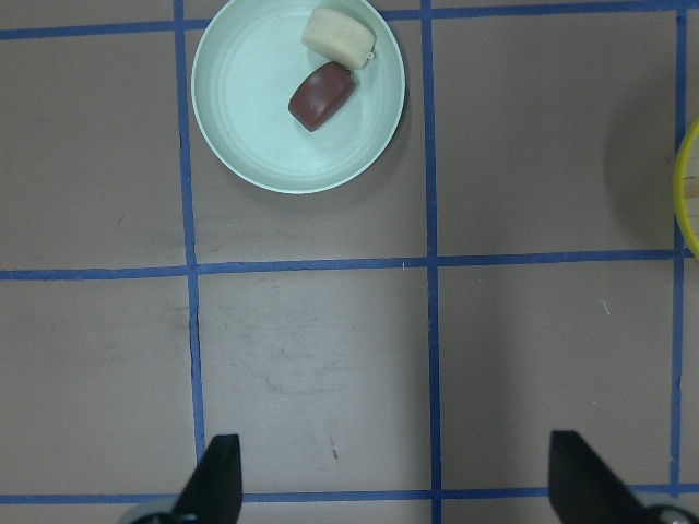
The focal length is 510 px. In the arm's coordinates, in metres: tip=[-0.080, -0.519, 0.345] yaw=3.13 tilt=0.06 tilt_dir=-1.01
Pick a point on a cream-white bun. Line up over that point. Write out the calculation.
Cream-white bun: pixel (340, 36)
Where the gripper would land: (377, 302)
Gap right in the image ≈ -0.032 m
Gap up in the image ≈ 0.251 m
Image right, in the arm's axes = (cos(yaw), sin(yaw)) = (cos(3.13), sin(3.13)) = (-1.000, 0.012)
Image up, in the arm's axes = (-sin(yaw), cos(yaw)) = (-0.012, -1.000)
Move = gap right * image right + gap up * image up = -0.032 * (-1.000, 0.012) + 0.251 * (-0.012, -1.000) = (0.029, -0.251) m
Goal = tip + move = (-0.080, -0.519) + (0.029, -0.251) = (-0.051, -0.770) m
Length of the move = sqrt(0.029^2 + (-0.251)^2) = 0.253 m
Already lined up (within 0.02 m)? 0.253 >= 0.02, so no
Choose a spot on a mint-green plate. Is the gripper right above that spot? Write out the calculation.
Mint-green plate: pixel (252, 121)
Where the gripper would land: (377, 302)
Gap right in the image ≈ -0.120 m
Gap up in the image ≈ 0.180 m
Image right, in the arm's axes = (cos(yaw), sin(yaw)) = (cos(3.13), sin(3.13)) = (-1.000, 0.012)
Image up, in the arm's axes = (-sin(yaw), cos(yaw)) = (-0.012, -1.000)
Move = gap right * image right + gap up * image up = -0.120 * (-1.000, 0.012) + 0.180 * (-0.012, -1.000) = (0.118, -0.181) m
Goal = tip + move = (-0.080, -0.519) + (0.118, -0.181) = (0.038, -0.700) m
Length of the move = sqrt(0.118^2 + (-0.181)^2) = 0.216 m
Lined up (within 0.02 m)? 0.216 >= 0.02, so no
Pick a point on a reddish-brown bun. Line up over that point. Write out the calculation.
Reddish-brown bun: pixel (322, 97)
Where the gripper would land: (377, 302)
Gap right in the image ≈ -0.047 m
Gap up in the image ≈ 0.192 m
Image right, in the arm's axes = (cos(yaw), sin(yaw)) = (cos(3.13), sin(3.13)) = (-1.000, 0.012)
Image up, in the arm's axes = (-sin(yaw), cos(yaw)) = (-0.012, -1.000)
Move = gap right * image right + gap up * image up = -0.047 * (-1.000, 0.012) + 0.192 * (-0.012, -1.000) = (0.045, -0.193) m
Goal = tip + move = (-0.080, -0.519) + (0.045, -0.193) = (-0.035, -0.712) m
Length of the move = sqrt(0.045^2 + (-0.193)^2) = 0.198 m
Already lined up (within 0.02 m)? 0.198 >= 0.02, so no
